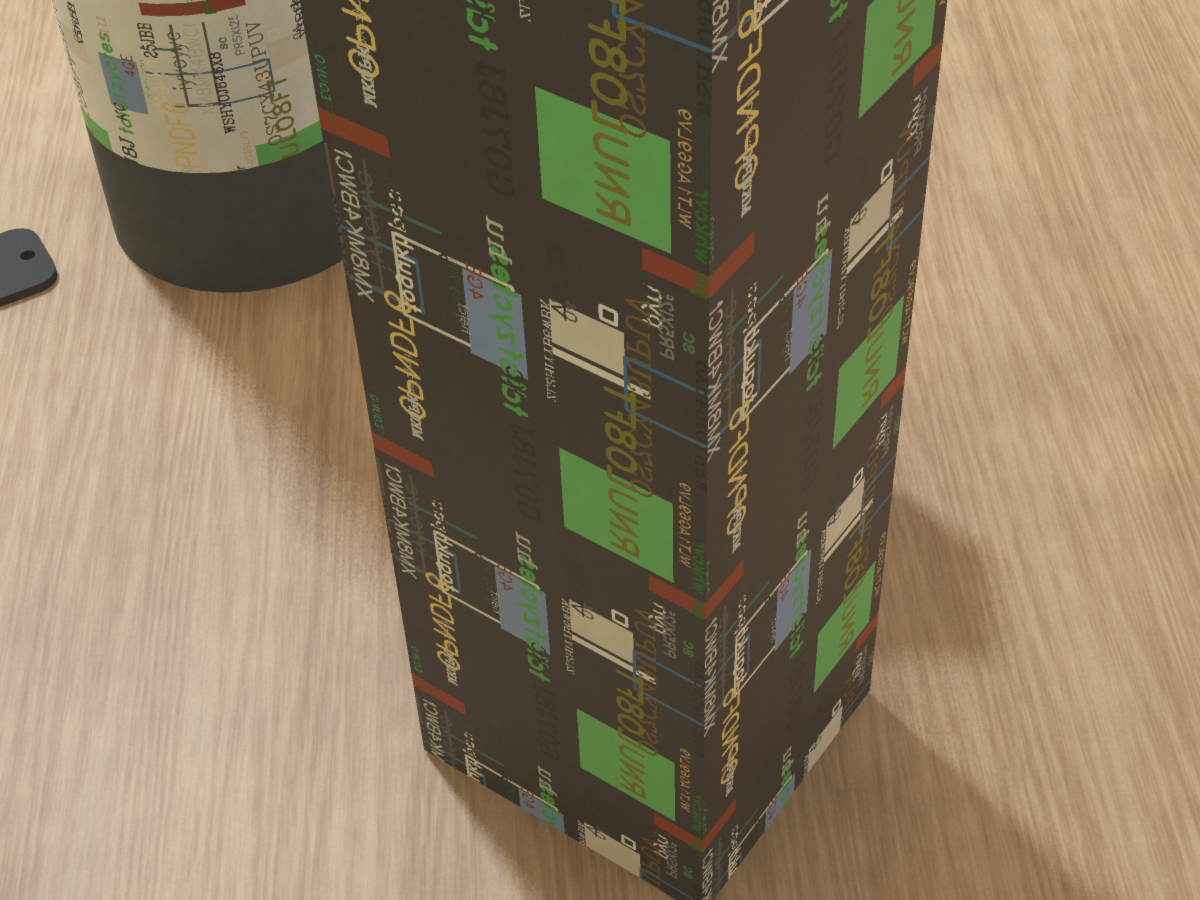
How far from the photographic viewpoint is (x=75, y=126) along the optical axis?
57.3cm

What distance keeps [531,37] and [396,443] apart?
0.104 m

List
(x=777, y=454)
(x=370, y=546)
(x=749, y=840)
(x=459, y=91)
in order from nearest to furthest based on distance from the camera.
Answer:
(x=459, y=91), (x=777, y=454), (x=749, y=840), (x=370, y=546)

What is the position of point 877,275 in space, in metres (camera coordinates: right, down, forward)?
(0.045, -0.028, 0.322)

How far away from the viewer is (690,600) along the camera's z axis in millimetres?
320

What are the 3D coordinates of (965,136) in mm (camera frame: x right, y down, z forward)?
(103, -88, 557)

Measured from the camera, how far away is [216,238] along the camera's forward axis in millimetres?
507

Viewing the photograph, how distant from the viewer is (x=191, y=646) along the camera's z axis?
1.442 feet

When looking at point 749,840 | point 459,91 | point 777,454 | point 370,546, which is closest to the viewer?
point 459,91

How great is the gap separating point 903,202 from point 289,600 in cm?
19.1

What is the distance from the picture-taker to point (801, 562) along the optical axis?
35.0 centimetres

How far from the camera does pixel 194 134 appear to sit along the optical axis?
483 mm

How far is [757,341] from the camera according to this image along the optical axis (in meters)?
0.291

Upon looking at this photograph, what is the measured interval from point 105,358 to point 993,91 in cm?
26.1

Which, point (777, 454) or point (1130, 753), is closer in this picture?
point (777, 454)

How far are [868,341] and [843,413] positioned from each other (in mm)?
13

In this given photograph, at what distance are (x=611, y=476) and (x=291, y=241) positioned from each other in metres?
0.225

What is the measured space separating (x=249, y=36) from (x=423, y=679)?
0.167 m

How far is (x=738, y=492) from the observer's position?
31.0 centimetres

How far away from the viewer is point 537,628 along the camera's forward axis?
35.6 cm

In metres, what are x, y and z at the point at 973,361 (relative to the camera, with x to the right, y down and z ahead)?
(0.093, -0.022, 0.494)

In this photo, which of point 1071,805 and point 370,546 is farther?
point 370,546
